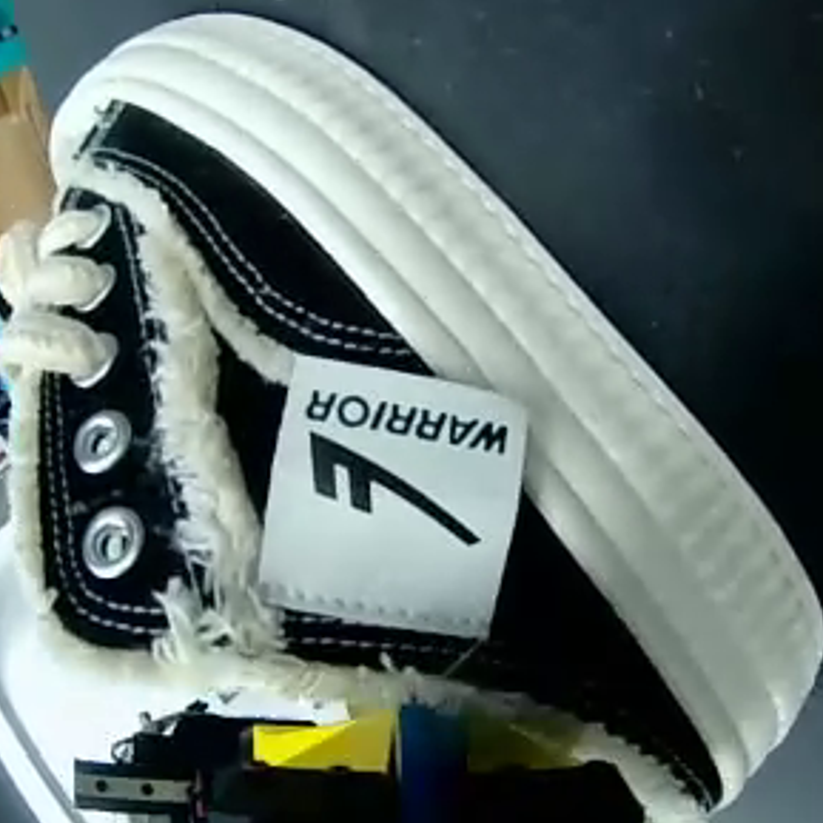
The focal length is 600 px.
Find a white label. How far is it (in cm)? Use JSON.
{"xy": [400, 465], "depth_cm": 8.3}
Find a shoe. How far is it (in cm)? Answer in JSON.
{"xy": [269, 223], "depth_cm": 9.9}
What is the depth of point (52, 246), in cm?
10.8
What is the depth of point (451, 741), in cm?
9.0
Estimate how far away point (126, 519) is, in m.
0.09
